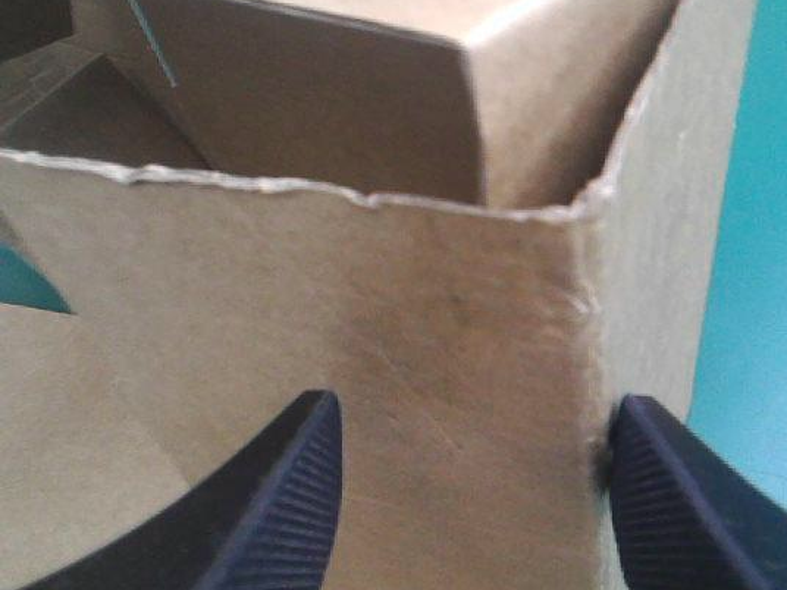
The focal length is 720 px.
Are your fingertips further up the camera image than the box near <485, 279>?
no
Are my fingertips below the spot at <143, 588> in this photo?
no
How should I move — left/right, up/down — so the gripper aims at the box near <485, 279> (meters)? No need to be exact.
right 0.00 meters, then up 0.04 meters
